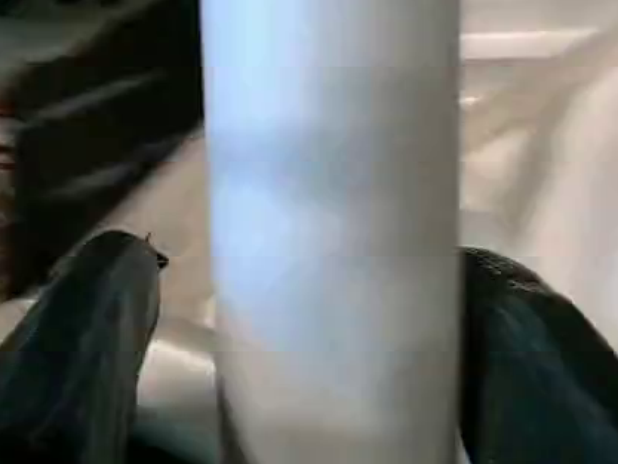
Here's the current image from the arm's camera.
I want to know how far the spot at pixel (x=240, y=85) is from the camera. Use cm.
7.2 cm
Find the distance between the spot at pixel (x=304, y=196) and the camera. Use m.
0.071 m
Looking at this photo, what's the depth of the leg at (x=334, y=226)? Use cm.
7.2 cm
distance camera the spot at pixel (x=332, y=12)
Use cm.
6.8 cm
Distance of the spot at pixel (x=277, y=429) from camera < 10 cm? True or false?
True
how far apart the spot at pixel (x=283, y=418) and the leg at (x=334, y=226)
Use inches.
1.0 in
